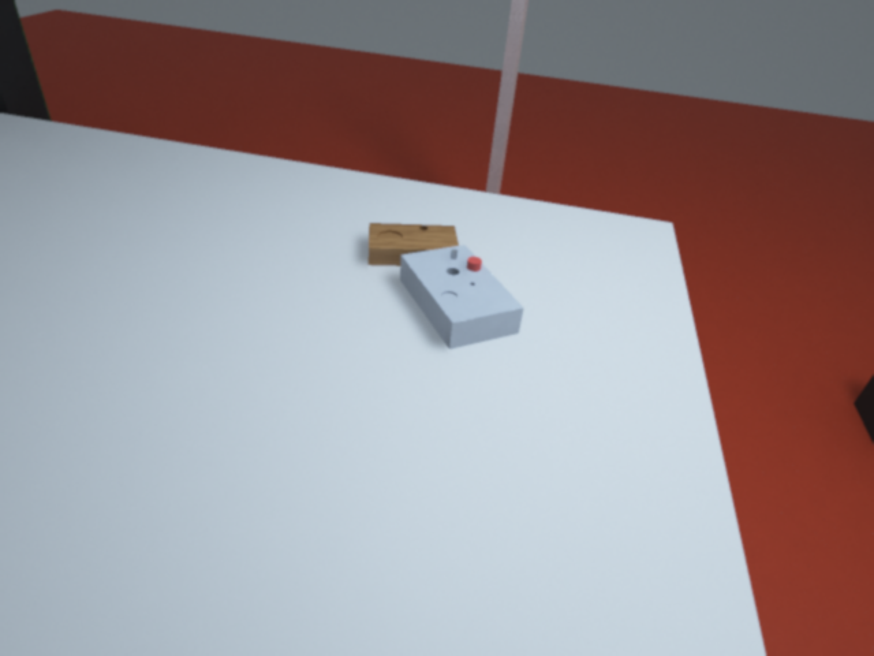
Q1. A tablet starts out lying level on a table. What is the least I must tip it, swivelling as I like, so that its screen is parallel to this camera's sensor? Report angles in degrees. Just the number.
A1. 53

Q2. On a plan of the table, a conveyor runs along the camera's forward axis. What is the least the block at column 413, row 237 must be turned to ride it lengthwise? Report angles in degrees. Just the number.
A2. 82

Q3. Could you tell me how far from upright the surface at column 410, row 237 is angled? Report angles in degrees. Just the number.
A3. 89

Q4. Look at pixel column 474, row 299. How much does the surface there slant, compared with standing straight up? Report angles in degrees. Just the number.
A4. 90

